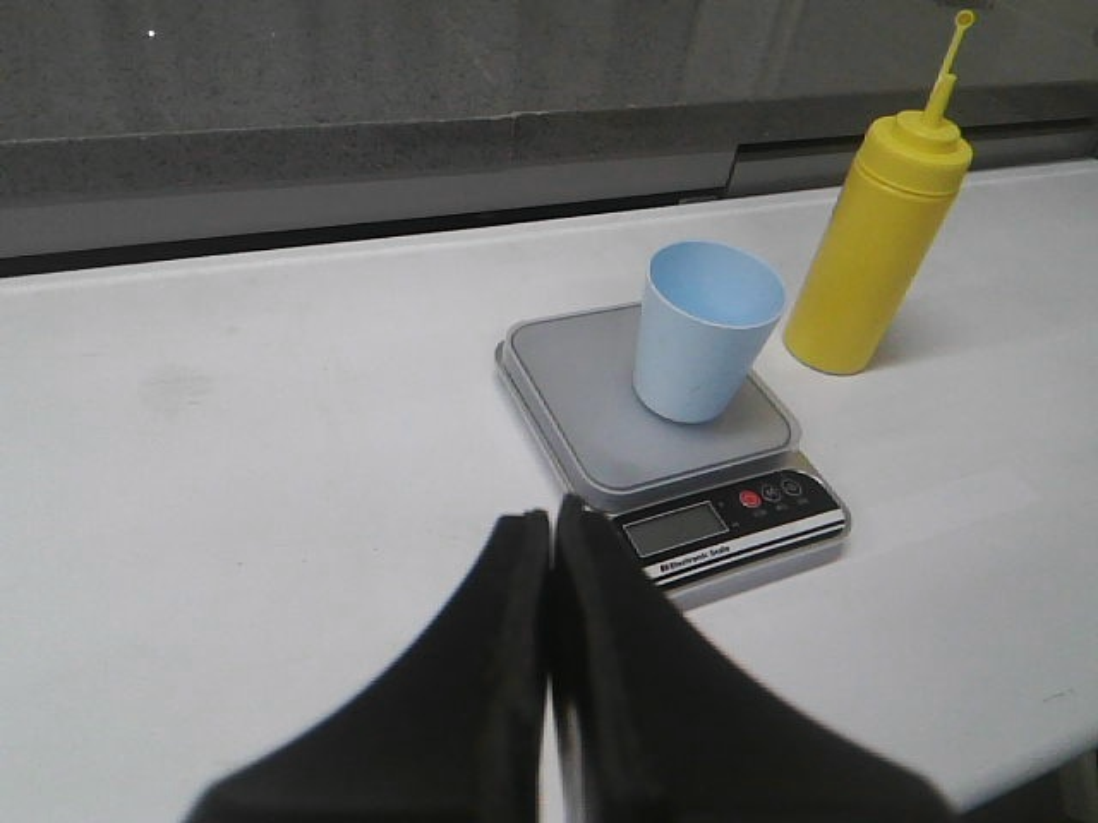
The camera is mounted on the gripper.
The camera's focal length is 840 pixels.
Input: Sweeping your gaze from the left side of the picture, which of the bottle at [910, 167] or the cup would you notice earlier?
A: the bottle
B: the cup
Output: B
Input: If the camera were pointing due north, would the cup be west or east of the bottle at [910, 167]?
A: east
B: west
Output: B
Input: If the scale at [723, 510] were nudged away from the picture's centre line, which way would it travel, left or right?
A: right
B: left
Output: A
